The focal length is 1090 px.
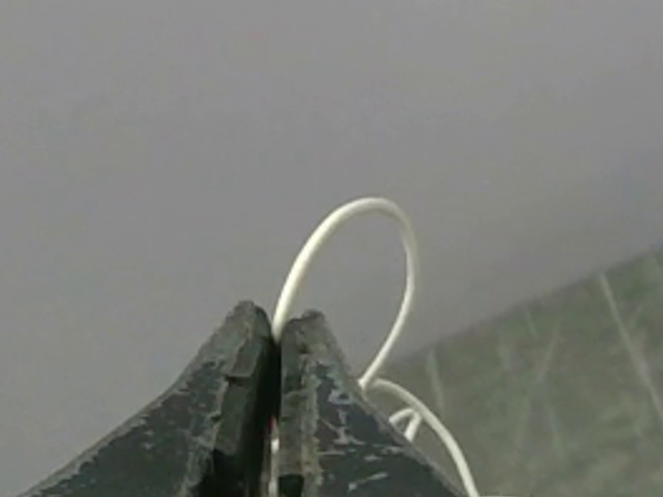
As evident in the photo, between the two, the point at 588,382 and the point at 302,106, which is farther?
the point at 588,382

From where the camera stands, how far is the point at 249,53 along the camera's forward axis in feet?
1.905

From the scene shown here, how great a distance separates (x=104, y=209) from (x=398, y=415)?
27.6 centimetres

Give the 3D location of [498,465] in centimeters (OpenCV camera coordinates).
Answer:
(11.3, 14.6, 74.2)

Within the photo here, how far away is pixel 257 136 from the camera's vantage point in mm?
621

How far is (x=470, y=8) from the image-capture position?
0.622 m

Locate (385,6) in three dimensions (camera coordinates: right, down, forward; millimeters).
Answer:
(30, -134, 596)

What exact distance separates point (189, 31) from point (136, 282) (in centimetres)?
17.2

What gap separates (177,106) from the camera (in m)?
0.584

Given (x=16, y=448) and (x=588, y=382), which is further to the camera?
(x=588, y=382)

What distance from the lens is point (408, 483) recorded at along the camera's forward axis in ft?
0.283

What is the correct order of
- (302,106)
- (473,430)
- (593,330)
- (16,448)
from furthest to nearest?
1. (593,330)
2. (473,430)
3. (16,448)
4. (302,106)

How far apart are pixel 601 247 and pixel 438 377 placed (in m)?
0.163

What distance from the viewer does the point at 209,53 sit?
570mm

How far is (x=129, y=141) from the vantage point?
58.6cm

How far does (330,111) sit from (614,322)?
311mm

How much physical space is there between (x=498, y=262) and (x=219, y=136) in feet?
0.869

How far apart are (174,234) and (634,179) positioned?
1.145 ft

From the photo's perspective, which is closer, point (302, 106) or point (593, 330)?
point (302, 106)

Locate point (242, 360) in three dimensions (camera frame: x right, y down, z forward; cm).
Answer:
(-1.0, 1.2, 11.8)

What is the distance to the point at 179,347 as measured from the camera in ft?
2.316

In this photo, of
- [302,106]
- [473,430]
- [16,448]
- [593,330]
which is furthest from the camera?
[593,330]

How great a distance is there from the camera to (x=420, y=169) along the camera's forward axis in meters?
0.692
